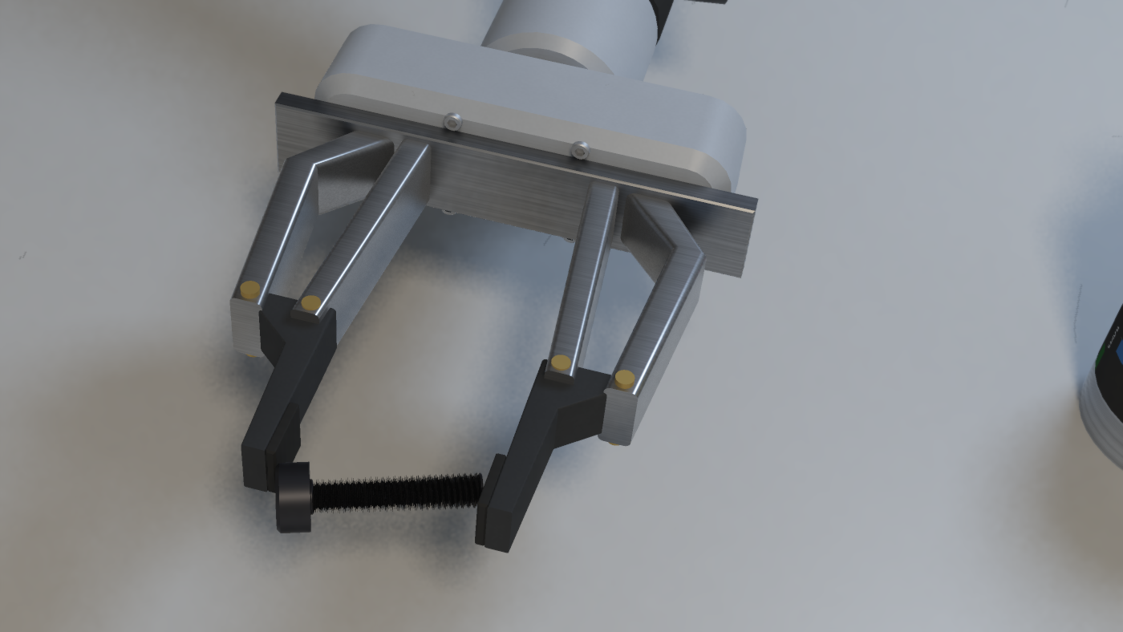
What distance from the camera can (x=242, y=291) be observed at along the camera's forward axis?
40.2 centimetres

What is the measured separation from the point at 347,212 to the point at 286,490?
21.7cm

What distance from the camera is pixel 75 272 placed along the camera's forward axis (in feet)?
1.745

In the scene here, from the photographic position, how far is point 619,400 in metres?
0.393

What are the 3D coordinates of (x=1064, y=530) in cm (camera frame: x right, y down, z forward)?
(14.9, 6.4, 51.2)

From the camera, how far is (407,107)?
0.447 metres

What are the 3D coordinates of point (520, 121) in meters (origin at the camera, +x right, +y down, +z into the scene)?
(-0.010, -0.050, 0.444)

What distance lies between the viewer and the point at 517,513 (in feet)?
1.225

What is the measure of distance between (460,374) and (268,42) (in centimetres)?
17.9

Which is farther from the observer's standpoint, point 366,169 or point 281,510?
point 366,169

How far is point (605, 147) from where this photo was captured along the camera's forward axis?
441 mm

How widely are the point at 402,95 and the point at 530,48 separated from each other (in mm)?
39

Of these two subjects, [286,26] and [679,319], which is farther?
[286,26]

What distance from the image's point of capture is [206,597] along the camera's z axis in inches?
17.75

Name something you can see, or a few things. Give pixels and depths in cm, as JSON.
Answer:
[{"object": "bolt", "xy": [310, 497], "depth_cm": 37.0}]

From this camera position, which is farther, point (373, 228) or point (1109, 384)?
point (1109, 384)

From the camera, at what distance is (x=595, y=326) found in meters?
0.547

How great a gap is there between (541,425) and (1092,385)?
0.234 metres
